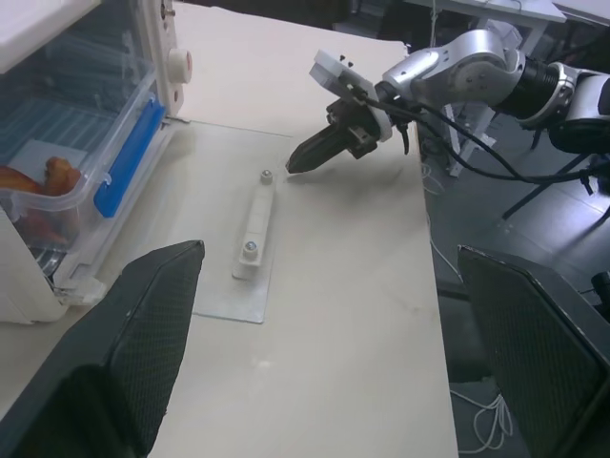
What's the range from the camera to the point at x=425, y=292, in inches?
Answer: It's roughly 12.9 inches from the lens.
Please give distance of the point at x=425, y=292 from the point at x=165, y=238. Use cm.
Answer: Around 23.3 centimeters.
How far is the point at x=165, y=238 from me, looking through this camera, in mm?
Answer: Approximately 331 millimeters.
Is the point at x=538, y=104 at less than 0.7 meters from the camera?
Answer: yes
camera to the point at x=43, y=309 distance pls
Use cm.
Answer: The depth is 24.5 centimeters.
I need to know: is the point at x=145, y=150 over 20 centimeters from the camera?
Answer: yes
